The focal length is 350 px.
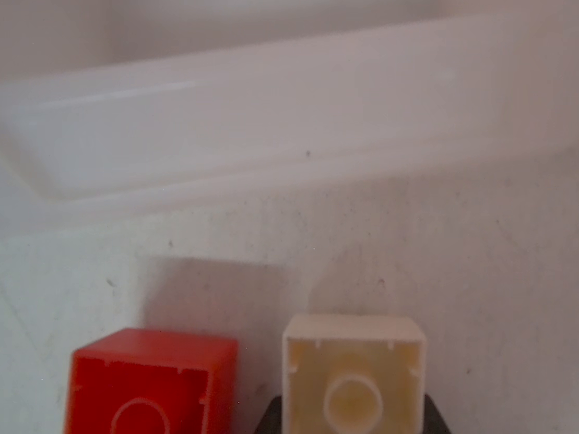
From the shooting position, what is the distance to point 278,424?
0.266 ft

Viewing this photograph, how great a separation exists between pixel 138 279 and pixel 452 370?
93 millimetres

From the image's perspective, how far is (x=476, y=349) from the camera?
94 mm

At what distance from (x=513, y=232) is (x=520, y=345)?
31 millimetres

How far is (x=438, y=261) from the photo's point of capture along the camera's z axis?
97 mm

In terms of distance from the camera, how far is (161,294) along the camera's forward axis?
0.107m

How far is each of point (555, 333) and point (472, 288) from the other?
2.7 centimetres

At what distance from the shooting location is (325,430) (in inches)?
3.05

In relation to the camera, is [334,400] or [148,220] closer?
[334,400]

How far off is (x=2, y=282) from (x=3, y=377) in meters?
0.025

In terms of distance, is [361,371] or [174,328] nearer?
[361,371]

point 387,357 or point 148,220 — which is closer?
point 387,357

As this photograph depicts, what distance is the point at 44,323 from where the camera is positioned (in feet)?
0.363

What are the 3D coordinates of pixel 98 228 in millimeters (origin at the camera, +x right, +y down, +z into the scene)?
(-53, 3, 110)

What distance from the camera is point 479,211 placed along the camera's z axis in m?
0.095

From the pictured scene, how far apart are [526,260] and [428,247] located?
2.9 cm

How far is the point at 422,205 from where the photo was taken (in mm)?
98

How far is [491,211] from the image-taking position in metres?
0.095

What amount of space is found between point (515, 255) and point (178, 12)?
115mm

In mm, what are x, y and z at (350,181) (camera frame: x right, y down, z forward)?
(18, -10, 101)

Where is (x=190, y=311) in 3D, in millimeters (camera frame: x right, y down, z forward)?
(-27, 25, 106)
